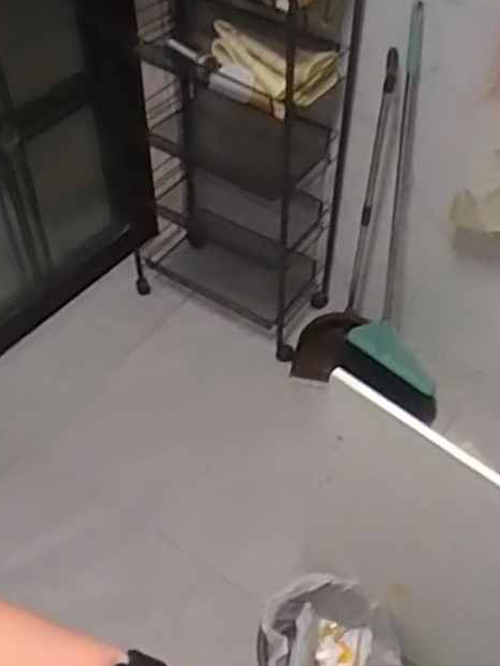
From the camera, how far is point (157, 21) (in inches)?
62.64

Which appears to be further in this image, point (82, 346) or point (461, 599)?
point (82, 346)

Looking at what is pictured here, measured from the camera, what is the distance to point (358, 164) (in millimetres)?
1582

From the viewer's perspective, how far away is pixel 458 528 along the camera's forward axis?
1.30 meters

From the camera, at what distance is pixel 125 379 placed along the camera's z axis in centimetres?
184.5

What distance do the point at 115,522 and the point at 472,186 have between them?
1.04 m

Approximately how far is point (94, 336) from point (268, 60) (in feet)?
2.92

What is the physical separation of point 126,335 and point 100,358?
0.09 meters

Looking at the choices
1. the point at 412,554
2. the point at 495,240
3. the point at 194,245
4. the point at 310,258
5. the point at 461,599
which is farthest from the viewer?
the point at 194,245

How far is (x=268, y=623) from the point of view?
120.5 centimetres

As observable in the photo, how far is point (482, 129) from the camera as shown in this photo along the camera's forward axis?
1.28m

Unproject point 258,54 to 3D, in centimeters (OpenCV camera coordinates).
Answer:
(1.7, -56.5, 139.7)

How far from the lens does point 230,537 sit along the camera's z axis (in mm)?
1518

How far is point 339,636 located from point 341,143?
1.04 metres

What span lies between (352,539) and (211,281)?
32.86 inches

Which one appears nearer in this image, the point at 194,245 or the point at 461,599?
the point at 461,599

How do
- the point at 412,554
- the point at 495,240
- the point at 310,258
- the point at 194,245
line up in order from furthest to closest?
the point at 194,245
the point at 310,258
the point at 495,240
the point at 412,554

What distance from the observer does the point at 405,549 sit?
1.34 metres

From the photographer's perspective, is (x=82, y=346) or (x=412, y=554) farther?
(x=82, y=346)

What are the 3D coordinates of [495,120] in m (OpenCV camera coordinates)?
(0.452, -0.393, 1.248)

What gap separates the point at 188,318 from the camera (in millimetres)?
1932

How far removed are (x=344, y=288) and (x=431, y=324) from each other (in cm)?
26.6

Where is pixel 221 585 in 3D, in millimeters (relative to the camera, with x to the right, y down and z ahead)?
(-56, 512, 1443)
